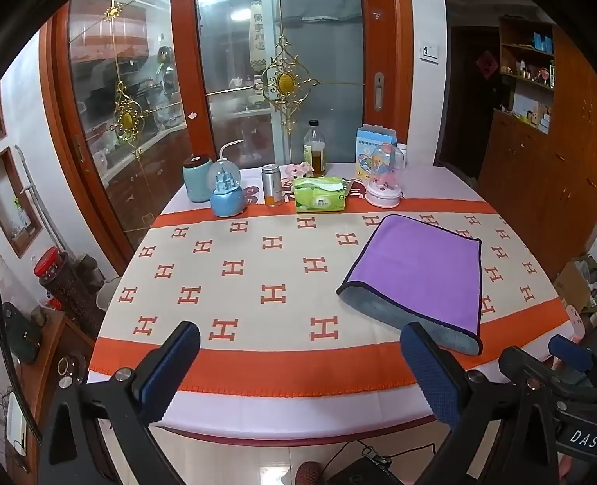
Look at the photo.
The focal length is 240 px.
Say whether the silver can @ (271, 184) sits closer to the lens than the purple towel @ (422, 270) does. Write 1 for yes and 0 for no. 0
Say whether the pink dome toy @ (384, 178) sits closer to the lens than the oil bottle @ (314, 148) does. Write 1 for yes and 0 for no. 1
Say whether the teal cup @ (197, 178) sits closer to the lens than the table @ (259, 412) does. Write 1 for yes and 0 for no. 0
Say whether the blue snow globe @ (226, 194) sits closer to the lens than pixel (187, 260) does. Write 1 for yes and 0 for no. 0
